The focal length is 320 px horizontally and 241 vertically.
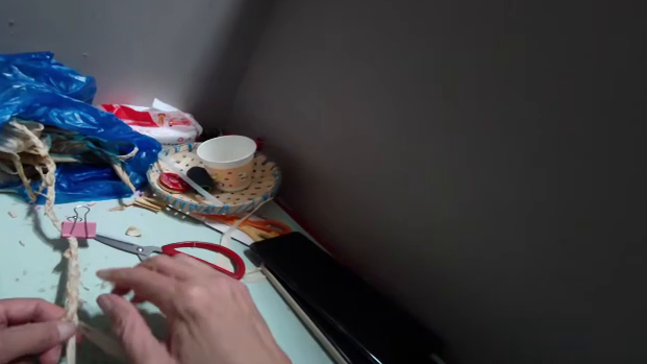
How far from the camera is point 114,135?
1.058 feet

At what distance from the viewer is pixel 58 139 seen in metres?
0.296

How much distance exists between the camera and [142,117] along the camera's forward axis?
0.454 metres

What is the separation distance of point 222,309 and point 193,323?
0.060ft

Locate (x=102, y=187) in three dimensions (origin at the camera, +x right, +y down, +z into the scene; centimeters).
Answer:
(-24.7, 1.1, 33.3)

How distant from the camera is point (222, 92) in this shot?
0.540 m

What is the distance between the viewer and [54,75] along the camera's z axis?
0.306 metres

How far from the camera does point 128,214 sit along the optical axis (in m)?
0.324

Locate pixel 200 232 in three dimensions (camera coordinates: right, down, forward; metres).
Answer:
(-0.123, 0.076, 0.347)

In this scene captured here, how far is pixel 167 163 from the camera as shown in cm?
43.0

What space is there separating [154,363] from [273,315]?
17.5 centimetres

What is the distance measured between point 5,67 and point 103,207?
0.854 feet

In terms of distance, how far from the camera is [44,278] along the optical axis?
0.677ft

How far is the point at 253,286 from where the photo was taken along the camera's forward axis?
0.317 metres

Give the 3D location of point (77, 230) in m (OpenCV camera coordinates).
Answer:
(-0.207, 0.062, 0.241)
